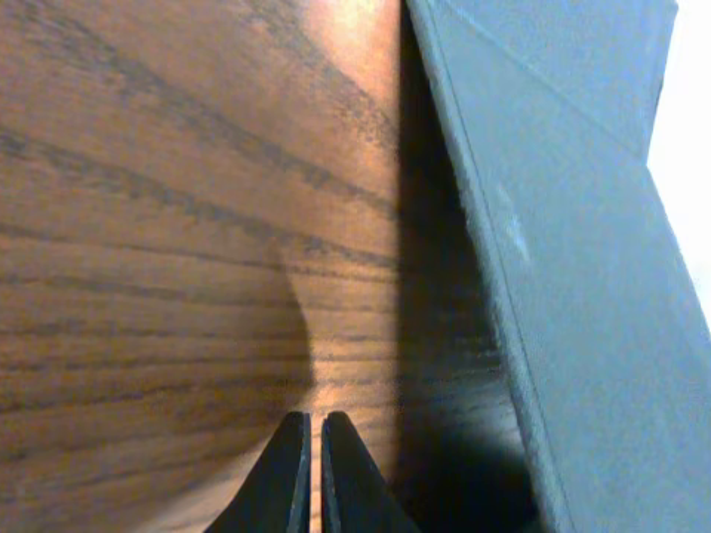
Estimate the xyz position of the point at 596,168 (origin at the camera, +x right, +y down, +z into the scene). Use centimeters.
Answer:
(8.1, -3.3, 17.0)

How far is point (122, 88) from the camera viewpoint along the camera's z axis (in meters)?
0.070

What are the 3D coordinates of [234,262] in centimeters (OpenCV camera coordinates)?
(-2.3, -0.1, 8.9)

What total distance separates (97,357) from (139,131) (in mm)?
36

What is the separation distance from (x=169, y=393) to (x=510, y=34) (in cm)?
13.2

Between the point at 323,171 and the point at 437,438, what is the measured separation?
96mm

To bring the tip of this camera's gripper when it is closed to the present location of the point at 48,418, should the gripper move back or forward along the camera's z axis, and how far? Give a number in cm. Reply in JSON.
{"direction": "back", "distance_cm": 2.6}

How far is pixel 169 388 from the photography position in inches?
3.23

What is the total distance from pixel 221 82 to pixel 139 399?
5.6 cm

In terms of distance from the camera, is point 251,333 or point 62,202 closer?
point 62,202

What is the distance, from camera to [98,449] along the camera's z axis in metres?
0.074

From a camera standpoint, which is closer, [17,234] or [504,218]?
[17,234]

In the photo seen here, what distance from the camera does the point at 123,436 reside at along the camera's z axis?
77 mm

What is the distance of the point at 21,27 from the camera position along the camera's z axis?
0.059 meters

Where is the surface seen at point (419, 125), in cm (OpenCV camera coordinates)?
(1.6, -3.6, 12.3)

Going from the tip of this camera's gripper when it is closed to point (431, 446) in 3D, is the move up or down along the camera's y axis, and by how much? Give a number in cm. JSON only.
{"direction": "down", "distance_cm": 2.2}

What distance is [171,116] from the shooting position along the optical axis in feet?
0.249

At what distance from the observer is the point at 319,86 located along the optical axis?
0.319 feet

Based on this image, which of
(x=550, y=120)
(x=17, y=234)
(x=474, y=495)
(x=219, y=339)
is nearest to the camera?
(x=17, y=234)

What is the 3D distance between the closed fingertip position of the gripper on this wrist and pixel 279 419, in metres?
0.010

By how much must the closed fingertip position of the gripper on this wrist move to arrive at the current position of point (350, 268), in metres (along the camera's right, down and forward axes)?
(0.008, -0.033, 0.017)

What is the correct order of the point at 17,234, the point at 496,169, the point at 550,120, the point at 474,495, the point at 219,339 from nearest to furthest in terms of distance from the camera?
the point at 17,234, the point at 219,339, the point at 496,169, the point at 550,120, the point at 474,495

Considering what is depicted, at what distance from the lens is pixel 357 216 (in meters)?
0.111

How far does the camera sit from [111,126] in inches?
2.73

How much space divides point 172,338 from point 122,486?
26 mm

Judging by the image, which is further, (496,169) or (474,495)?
(474,495)
